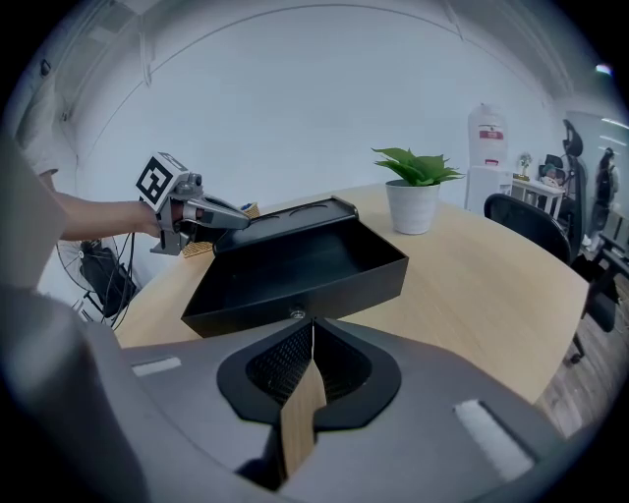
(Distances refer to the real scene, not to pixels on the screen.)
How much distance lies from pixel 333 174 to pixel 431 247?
76.1 cm

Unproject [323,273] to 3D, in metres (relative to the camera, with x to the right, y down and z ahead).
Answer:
(0.012, 0.039, 0.220)

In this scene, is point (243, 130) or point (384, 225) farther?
point (243, 130)

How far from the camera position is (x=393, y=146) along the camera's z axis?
0.755 m

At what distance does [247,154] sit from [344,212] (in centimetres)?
83.6

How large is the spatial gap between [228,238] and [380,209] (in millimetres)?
406

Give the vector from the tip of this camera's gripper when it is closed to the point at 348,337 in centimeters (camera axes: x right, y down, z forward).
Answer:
(2.5, -0.3, -3.3)

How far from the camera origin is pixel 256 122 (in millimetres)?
663

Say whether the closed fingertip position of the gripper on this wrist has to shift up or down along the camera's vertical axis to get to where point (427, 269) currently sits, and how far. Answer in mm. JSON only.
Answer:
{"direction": "up", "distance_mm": 21}

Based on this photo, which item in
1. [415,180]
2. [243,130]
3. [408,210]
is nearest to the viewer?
[415,180]

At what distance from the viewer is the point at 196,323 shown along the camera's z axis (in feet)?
0.387

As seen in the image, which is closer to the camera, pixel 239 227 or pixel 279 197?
pixel 239 227

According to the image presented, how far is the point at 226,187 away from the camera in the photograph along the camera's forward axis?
82.6cm

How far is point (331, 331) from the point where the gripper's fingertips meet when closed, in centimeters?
3.1

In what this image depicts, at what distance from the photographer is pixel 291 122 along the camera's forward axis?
68.1cm

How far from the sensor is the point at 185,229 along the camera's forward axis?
20.3cm

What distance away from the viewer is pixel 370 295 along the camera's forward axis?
144mm

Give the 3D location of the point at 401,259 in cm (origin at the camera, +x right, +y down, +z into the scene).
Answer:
(8.3, 1.2, 13.1)

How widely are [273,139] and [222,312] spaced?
0.920 meters

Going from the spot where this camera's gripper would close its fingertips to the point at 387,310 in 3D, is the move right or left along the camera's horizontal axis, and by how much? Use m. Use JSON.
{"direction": "right", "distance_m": 0.087}

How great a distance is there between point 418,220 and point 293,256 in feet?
0.780

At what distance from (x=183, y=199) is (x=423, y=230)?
0.417m

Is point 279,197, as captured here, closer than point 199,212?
No

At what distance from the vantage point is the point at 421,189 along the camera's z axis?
20.7 cm

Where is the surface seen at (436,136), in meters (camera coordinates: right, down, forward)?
(0.826, -0.760, 0.695)

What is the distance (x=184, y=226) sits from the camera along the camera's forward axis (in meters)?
0.201

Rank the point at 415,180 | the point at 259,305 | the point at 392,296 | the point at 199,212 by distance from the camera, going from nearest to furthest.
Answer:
the point at 259,305 → the point at 392,296 → the point at 199,212 → the point at 415,180
